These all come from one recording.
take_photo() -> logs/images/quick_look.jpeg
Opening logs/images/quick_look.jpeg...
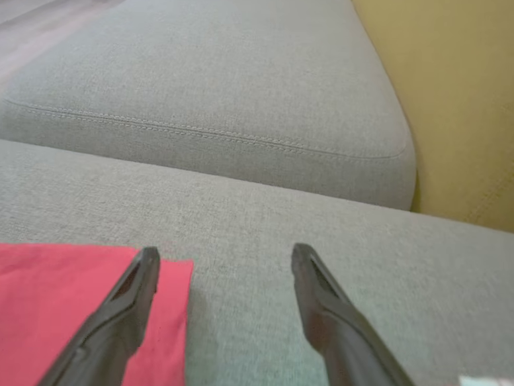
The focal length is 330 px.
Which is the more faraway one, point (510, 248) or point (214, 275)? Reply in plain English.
Point (510, 248), it's more distant.
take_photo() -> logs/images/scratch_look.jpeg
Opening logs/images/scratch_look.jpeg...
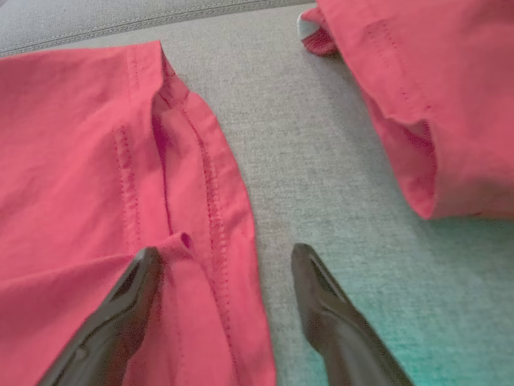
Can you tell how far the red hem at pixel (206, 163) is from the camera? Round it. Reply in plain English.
Approximately 0.13 m.
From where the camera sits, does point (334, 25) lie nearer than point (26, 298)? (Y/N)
N
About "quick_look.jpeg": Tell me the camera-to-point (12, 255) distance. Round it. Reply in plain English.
The depth is 0.15 m.
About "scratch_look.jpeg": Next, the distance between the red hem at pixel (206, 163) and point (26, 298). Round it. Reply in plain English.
Looks like 0.08 m.
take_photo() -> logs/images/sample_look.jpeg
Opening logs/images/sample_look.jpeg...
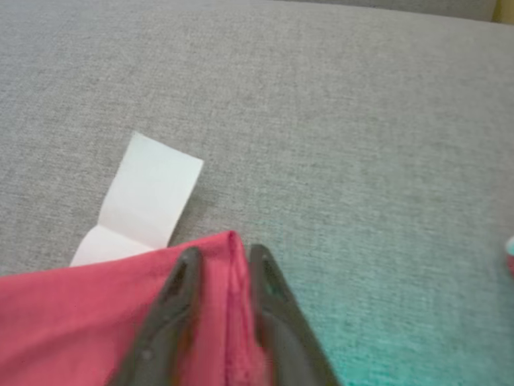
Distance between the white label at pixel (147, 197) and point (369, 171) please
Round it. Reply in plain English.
Around 0.08 m, point to point.
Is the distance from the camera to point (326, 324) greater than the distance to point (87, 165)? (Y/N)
N
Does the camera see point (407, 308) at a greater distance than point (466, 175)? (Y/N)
N
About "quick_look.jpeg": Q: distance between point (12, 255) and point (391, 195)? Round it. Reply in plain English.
Around 0.38 m, point to point.
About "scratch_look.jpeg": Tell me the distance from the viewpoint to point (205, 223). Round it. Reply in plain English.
Roughly 0.11 m from the viewpoint.
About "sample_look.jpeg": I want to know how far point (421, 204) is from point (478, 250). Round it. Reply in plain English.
Straight line: 0.02 m.
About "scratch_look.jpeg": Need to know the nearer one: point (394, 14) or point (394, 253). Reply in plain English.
I'd say point (394, 253).
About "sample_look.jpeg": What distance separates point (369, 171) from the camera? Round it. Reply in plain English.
Roughly 0.12 m.
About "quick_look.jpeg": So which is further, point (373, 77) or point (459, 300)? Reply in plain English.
The more distant is point (373, 77).
